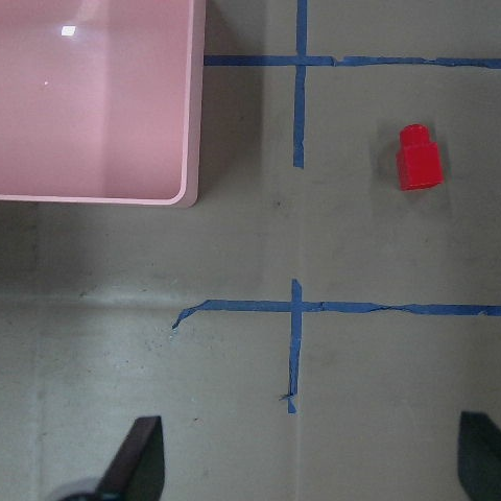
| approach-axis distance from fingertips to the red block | 29.0 cm |
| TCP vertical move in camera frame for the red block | up |
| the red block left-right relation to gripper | right |
